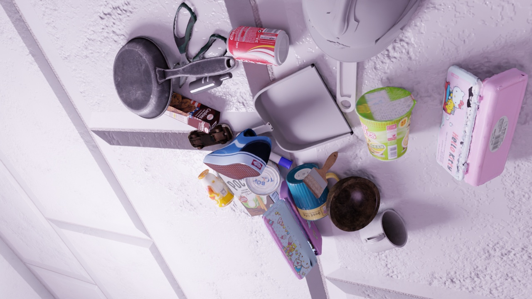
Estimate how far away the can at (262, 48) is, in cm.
70.5
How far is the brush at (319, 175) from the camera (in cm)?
76.7
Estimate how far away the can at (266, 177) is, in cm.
90.3
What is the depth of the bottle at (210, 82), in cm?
82.6
